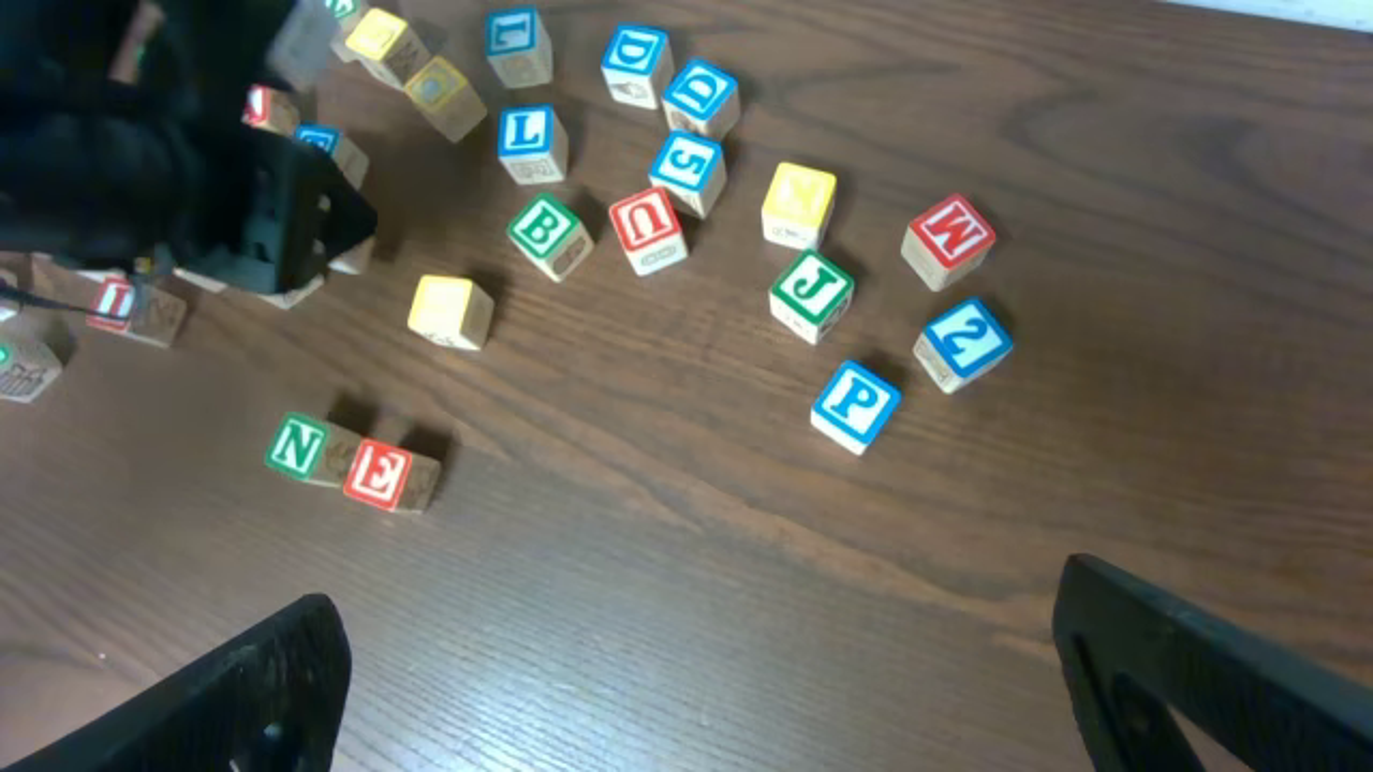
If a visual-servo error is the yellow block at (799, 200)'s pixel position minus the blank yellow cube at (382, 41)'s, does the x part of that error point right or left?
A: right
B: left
A
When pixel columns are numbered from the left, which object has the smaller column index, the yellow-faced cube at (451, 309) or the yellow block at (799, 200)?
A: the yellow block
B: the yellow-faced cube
B
